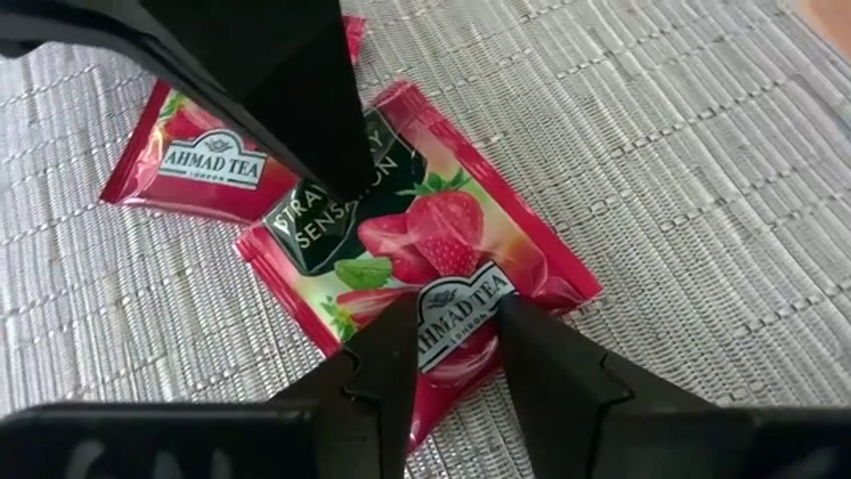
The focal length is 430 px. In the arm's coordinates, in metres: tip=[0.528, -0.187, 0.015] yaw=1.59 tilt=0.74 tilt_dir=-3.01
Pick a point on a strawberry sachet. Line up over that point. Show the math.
Strawberry sachet: pixel (426, 253)
Going straight down, the gripper lands at: (469, 319)
Gap right in the image ≈ -0.010 m
Gap up in the image ≈ 0.014 m
Image right, in the arm's axes = (cos(yaw), sin(yaw)) = (cos(1.59), sin(1.59)) = (-0.019, 1.000)
Image up, in the arm's axes = (-sin(yaw), cos(yaw)) = (-1.000, -0.019)
Move = gap right * image right + gap up * image up = -0.010 * (-0.019, 1.000) + 0.014 * (-1.000, -0.019) = (-0.014, -0.010) m
Goal = tip + move = (0.528, -0.187) + (-0.014, -0.010) = (0.514, -0.197) m
Length of the move = sqrt((-0.014)^2 + (-0.010)^2) = 0.017 m
Lined up before moving (within 0.02 m)? 0.017 < 0.02, so yes
